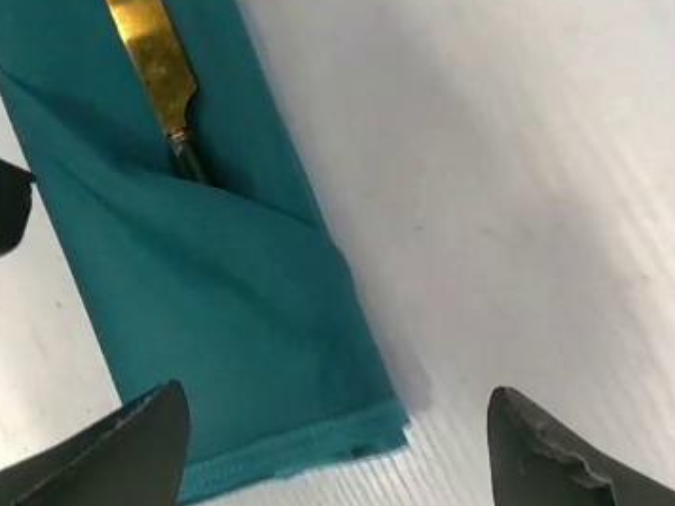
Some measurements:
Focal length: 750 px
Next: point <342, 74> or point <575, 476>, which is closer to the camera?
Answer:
point <575, 476>
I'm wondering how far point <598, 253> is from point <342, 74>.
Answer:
around 9.2 centimeters
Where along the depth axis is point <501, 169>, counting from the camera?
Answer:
around 21.6 centimeters
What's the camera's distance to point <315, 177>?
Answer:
around 23.0 centimeters
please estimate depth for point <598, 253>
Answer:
around 20.9 centimeters
